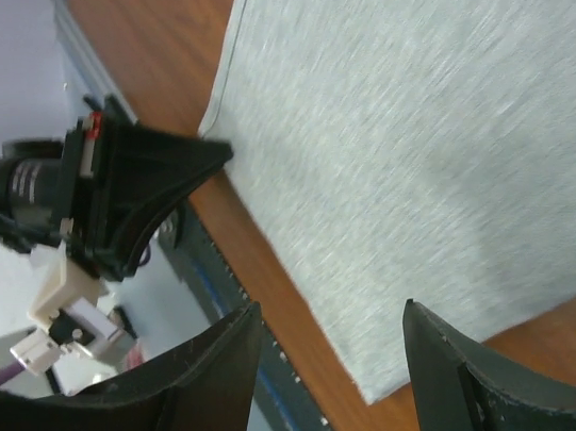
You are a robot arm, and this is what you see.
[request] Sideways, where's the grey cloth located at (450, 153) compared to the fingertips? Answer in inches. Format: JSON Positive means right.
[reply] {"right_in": 2.0}
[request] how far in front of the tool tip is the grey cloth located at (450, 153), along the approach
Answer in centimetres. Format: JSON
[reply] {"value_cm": 6.8}
